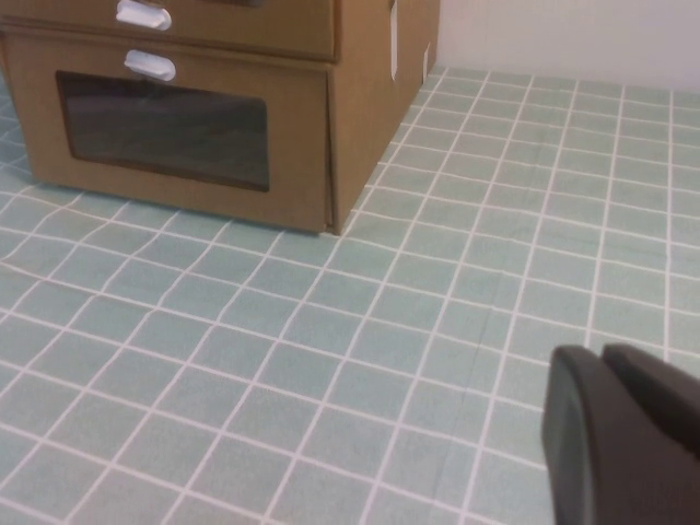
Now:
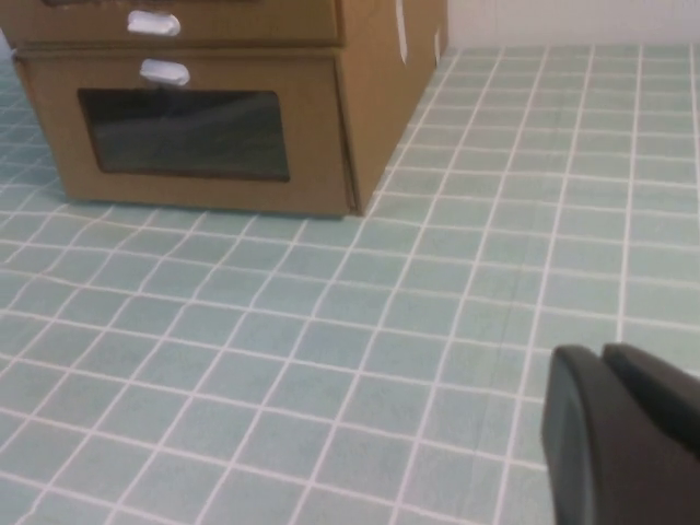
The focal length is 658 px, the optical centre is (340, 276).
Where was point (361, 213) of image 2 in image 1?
[337, 232]
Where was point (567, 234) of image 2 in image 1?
[537, 277]
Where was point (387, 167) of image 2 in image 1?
[367, 185]
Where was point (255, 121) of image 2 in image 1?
[240, 129]
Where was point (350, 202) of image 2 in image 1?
[328, 220]
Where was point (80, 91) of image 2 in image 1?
[59, 73]
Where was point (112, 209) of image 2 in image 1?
[80, 197]
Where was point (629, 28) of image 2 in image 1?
[615, 68]
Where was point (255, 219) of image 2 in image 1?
[228, 225]
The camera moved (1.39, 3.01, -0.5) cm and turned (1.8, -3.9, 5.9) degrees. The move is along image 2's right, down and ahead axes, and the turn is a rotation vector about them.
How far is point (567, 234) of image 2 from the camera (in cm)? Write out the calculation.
Match in image 1: (537, 277)
Lens distortion: small
Corrected for the turn = (537, 277) rotated by (-1.8, 3.9, -5.9) degrees = (587, 275)
Parallax in y = 275 - 234 = 41 px
Pixels from centre = 275 - 276 = -1 px
Depth = (focal length * move down - pixels from centre * move ahead) / parallax = (658 * 3.01 - (-1) * (-0.5)) / 41 = (1980.58 - 0.5) / 41 = 1980.08 / 41 = 48.3 cm
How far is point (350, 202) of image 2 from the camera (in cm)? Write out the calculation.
Match in image 1: (328, 220)
Lens distortion: small
Corrected for the turn = (328, 220) rotated by (-1.8, 3.9, -5.9) degrees = (368, 240)
Parallax in y = 240 - 202 = 38 px
Pixels from centre = 240 - 276 = -36 px
Depth = (focal length * move down - pixels from centre * move ahead) / parallax = (658 * 3.01 - (-36) * (-0.5)) / 38 = (1980.58 - 18) / 38 = 1962.58 / 38 = 51.6 cm
